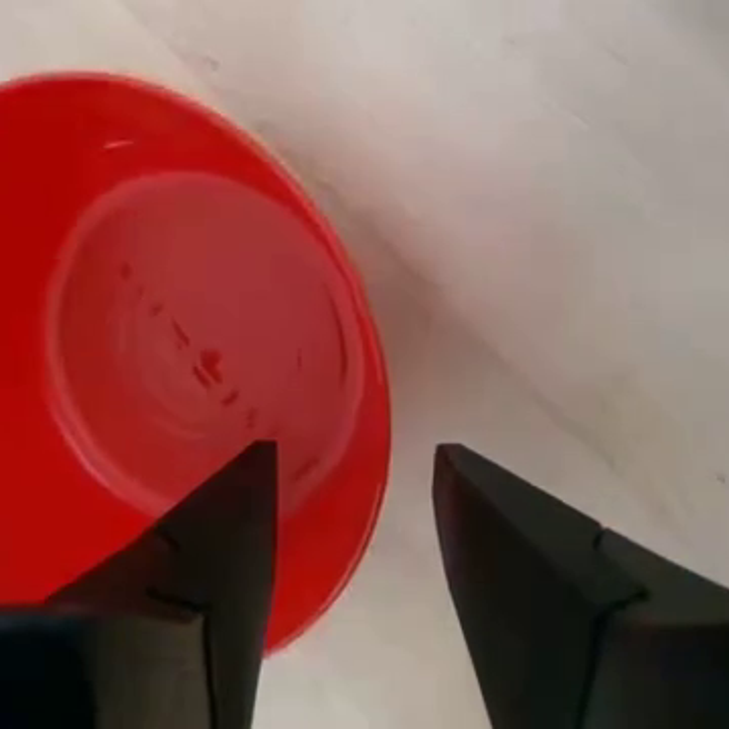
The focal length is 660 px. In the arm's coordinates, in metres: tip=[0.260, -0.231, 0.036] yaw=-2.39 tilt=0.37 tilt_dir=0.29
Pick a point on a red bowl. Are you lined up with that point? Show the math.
Red bowl: at (124, 345)
Going straight down, the gripper lands at: (413, 405)
Error right in the picture ≈ -0.071 m
Error up in the picture ≈ 0.012 m
Picture right, in the arm's axes = (cos(yaw), sin(yaw)) = (cos(-2.39), sin(-2.39)) = (-0.731, -0.683)
Picture up, in the arm's axes = (-sin(yaw), cos(yaw)) = (0.683, -0.731)
Move = error right × picture right + error up × picture up = -0.071 × (-0.731, -0.683) + 0.012 × (0.683, -0.731) = (0.060, 0.040) m
Goal = tip + move = (0.260, -0.231) + (0.060, 0.040) = (0.320, -0.191) m
Length of the move = √(0.060² + 0.040²) = 0.072 m
Lined up (within 0.02 m)? 0.072 ≥ 0.02, so no
